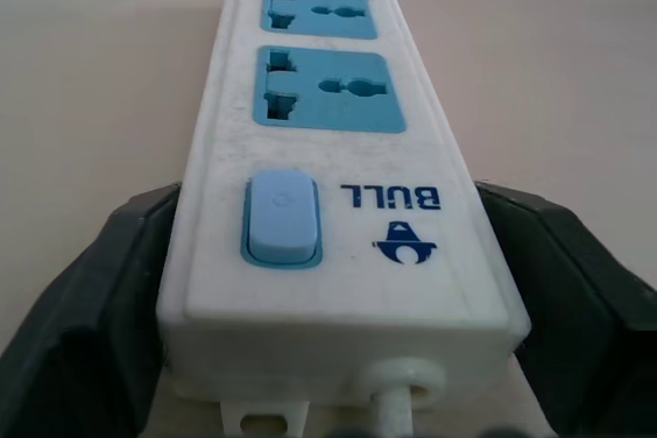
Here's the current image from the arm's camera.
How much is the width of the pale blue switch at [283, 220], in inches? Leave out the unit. 0.5
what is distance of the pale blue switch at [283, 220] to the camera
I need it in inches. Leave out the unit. 2.8
